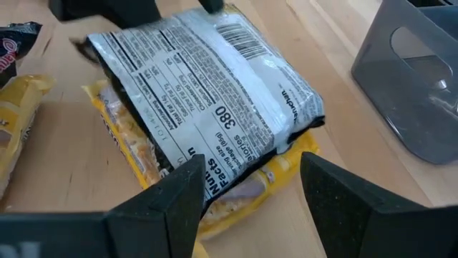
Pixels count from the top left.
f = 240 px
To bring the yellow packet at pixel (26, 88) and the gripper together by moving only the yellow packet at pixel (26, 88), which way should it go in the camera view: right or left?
right
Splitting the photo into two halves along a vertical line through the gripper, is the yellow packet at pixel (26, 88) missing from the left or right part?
right
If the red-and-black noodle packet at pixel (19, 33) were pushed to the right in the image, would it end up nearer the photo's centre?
yes
